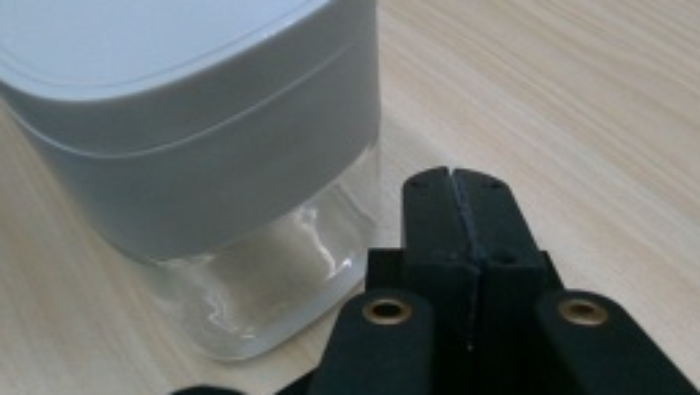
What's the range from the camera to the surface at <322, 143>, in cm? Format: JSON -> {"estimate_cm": 12.3}
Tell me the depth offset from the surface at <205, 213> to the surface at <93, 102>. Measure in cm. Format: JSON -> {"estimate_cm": -2.7}
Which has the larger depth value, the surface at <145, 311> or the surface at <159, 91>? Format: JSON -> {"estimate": "surface at <145, 311>"}
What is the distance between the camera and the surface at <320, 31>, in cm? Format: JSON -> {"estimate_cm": 10.2}
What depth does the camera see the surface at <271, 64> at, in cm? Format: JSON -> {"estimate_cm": 10.0}
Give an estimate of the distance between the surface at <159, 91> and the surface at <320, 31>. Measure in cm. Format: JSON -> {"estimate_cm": 2.9}
